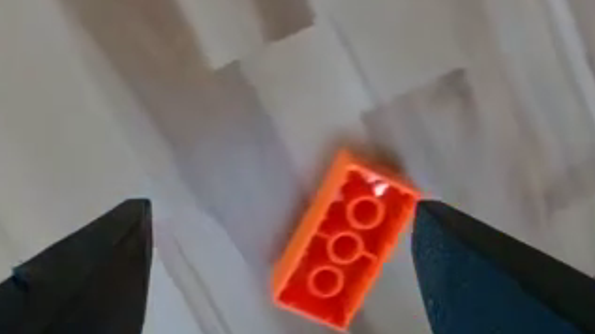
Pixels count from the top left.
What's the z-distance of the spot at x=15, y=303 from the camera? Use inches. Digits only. 2.6
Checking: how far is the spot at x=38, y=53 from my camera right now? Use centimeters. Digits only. 22.8
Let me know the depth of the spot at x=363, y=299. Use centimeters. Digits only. 27.3
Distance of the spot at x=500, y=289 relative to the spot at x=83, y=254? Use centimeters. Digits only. 5.5
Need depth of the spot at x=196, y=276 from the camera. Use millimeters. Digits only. 264
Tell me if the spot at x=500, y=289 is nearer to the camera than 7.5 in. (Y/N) Y
